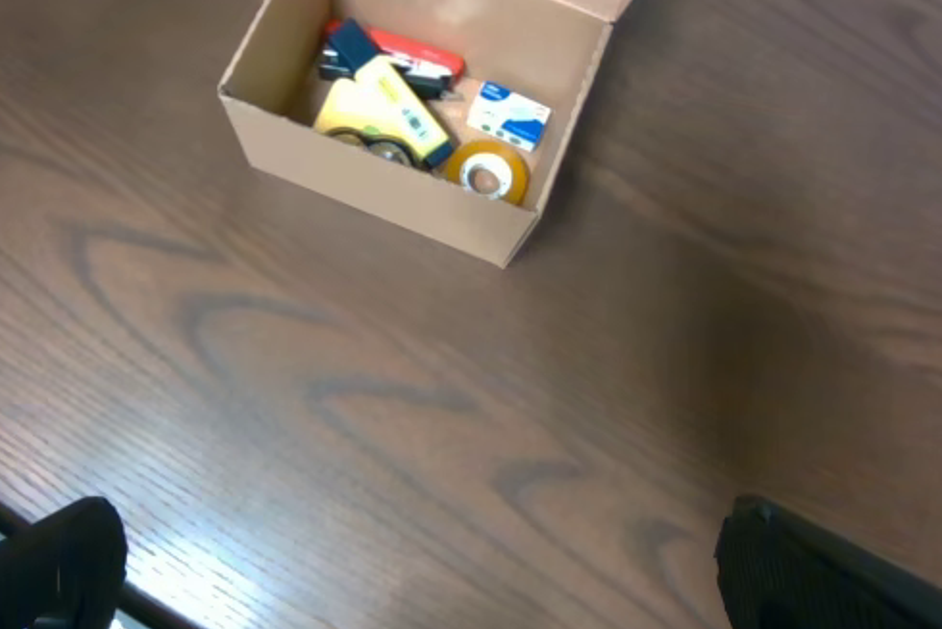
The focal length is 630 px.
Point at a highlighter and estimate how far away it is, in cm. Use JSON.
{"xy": [364, 58], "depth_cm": 41.9}
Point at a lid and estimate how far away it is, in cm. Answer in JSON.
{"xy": [602, 4], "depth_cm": 36.4}
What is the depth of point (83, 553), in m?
0.088
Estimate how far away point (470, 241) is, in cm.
40.3
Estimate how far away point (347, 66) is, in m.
0.426
